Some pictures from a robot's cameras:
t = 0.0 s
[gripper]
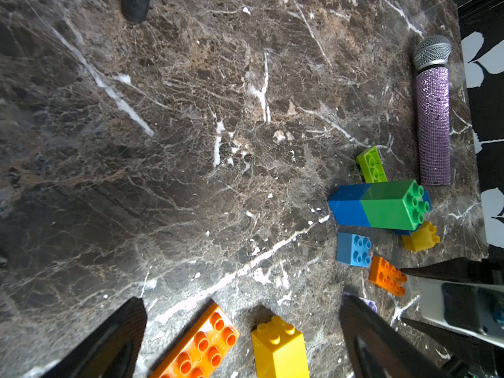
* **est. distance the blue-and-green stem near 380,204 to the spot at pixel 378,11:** 33 centimetres.
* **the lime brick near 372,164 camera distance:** 30 centimetres.
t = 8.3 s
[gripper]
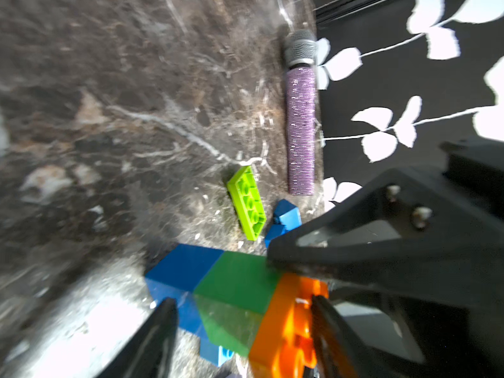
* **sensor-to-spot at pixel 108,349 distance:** 11 centimetres.
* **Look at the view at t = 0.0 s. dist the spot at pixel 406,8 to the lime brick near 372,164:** 34 centimetres.
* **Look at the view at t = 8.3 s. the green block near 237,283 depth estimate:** 10 centimetres.
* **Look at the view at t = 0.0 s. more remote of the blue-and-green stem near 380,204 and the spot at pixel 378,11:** The spot at pixel 378,11.
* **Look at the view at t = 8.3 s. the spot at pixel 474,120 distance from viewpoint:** 53 centimetres.
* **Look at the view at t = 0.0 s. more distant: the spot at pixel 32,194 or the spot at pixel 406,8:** The spot at pixel 406,8.
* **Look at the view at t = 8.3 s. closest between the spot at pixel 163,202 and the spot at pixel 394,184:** The spot at pixel 394,184.
